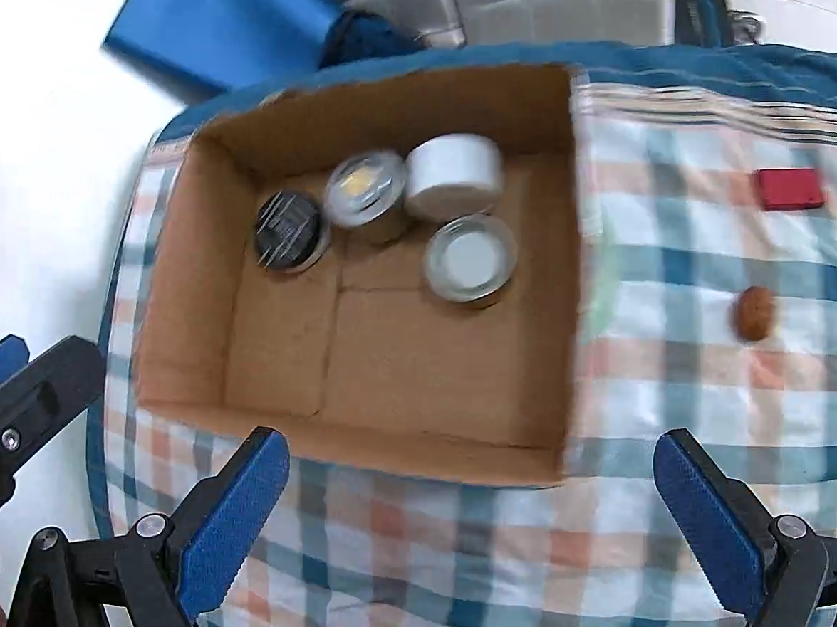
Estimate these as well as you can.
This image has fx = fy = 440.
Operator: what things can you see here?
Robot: there's an open cardboard box with a few round containers in it, a small red rectangular item, a small brown roundish item, a checked cloth and parts of the gripper.
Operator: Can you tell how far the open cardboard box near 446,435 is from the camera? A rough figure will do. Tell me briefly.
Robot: Roughly 33cm.
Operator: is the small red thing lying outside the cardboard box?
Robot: yes, it's on the cloth to the right of the box.
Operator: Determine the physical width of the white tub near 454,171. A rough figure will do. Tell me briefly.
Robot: Probably around 7cm.
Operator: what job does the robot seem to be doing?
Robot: probably sorting small items with a box
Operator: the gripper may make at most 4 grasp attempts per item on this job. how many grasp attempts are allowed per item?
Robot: up to 4 grasp attempts are allowed per item.
